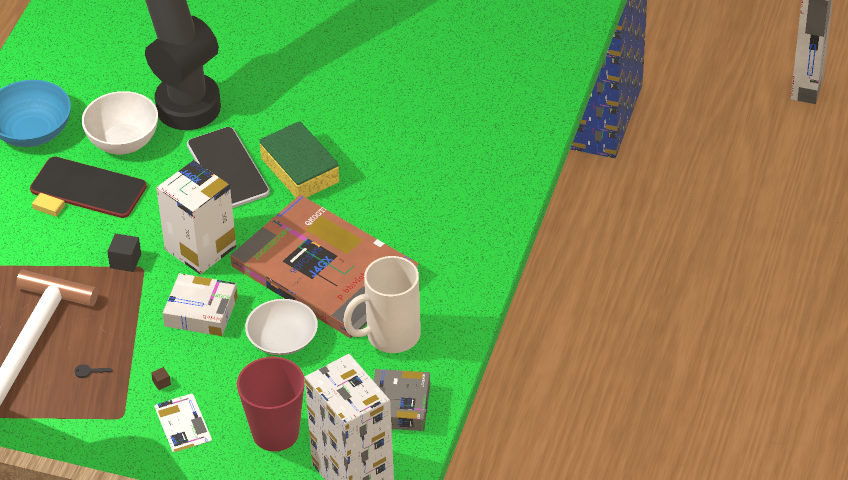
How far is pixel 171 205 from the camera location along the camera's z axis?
3.575 meters

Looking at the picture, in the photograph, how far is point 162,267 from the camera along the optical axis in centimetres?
364.6

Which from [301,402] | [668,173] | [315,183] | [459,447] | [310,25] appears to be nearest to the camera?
[301,402]

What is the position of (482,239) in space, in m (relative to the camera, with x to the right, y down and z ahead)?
(0.082, -0.001, 3.669)

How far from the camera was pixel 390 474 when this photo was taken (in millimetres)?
3350

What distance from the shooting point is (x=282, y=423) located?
3.369m

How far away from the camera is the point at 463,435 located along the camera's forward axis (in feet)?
15.216

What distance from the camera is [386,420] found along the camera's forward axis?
10.724 ft

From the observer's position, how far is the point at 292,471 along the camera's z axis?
3.397m

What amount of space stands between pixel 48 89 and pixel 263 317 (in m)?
0.544

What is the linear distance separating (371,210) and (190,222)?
0.284 meters

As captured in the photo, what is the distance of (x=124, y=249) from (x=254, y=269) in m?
0.182

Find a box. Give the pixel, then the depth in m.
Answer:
(348, 423), 3.225 m

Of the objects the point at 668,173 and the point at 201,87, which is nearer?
the point at 201,87

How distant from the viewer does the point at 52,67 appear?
3.928 m

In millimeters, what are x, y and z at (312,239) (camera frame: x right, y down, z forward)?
(-154, -1, 3645)

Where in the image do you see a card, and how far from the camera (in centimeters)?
(182, 422), 345.5 centimeters

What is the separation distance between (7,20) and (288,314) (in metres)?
2.034

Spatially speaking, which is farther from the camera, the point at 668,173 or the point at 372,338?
the point at 668,173
